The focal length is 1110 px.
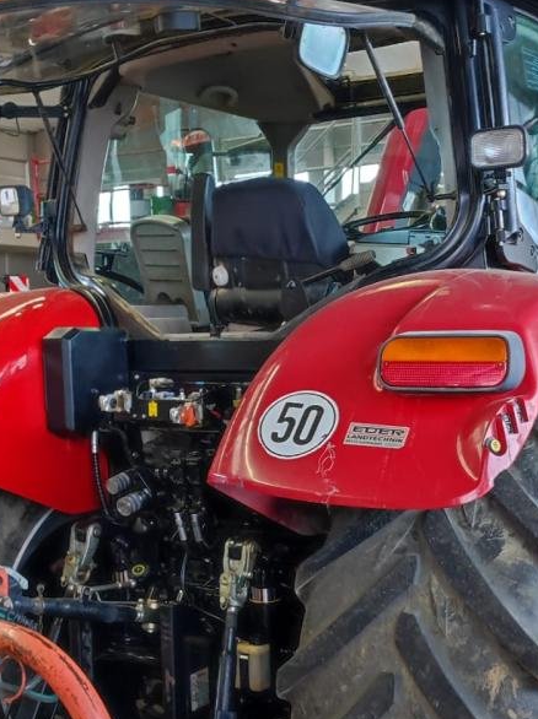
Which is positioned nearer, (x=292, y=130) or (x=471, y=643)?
(x=471, y=643)

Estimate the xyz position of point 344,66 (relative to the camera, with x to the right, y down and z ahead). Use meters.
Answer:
(0.15, -0.58, 2.31)

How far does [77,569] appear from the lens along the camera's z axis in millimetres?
2191

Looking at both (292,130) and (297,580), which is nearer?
(297,580)

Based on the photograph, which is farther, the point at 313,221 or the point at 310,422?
the point at 313,221

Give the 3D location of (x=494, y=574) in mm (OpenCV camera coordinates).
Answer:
(341, 326, 1653)

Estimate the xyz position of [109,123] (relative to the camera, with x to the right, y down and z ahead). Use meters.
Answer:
(-0.39, -0.57, 2.76)

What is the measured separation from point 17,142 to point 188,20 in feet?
62.8

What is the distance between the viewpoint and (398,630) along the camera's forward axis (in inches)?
65.7

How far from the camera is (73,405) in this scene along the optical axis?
7.30 feet

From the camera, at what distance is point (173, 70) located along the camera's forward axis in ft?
8.59

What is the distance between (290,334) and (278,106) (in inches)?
31.2

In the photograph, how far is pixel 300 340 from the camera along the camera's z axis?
1.88 m

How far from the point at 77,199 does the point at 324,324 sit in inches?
42.2

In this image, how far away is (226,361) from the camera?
2215mm

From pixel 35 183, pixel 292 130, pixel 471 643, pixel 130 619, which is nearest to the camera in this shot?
pixel 471 643

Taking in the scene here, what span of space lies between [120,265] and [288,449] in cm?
114

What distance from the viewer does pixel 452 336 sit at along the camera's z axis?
1667mm

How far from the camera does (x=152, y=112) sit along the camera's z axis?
2.72 meters

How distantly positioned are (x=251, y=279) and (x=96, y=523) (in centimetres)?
60

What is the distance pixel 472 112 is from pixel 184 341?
73 centimetres

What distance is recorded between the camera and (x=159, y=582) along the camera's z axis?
88.0 inches

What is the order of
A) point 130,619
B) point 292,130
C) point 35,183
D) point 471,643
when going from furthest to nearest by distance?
1. point 35,183
2. point 292,130
3. point 130,619
4. point 471,643
